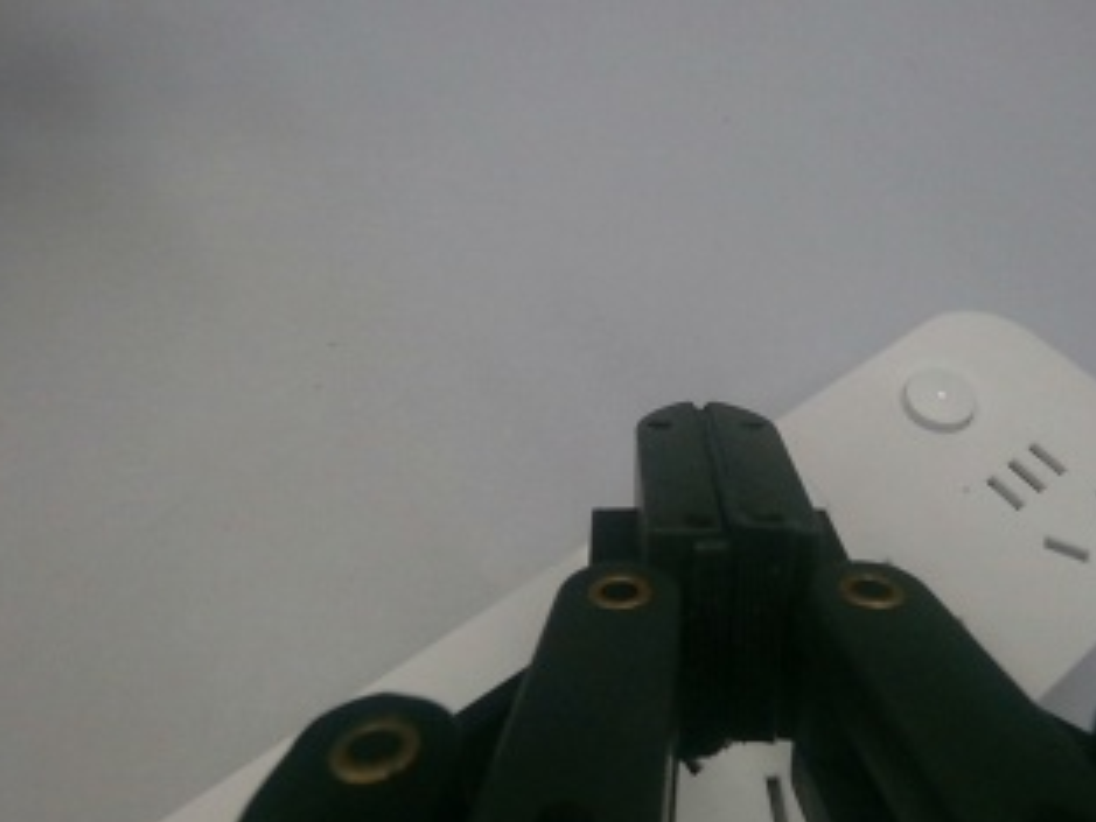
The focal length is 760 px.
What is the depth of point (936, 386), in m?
0.156
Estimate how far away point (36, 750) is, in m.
0.148
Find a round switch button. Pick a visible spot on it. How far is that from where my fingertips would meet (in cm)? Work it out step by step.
Where the fingertips would meet: at (678, 478), depth ≈ 11.2 cm
Round switch button: at (936, 393), depth ≈ 15.4 cm
Forward = object depth - fingertip depth = 15.4 - 11.2 = 4.2 cm
Right of the fingertips ≈ 5.6 cm
Down from the fingertips ≈ -1.4 cm
Distance = sqrt(forward^2 + right^2 + down^2) = sqrt(4.2^2 + 5.6^2 + (-1.4)^2) = 7.1 cm
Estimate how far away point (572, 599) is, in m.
0.071
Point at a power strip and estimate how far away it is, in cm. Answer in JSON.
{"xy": [989, 470], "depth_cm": 14.6}
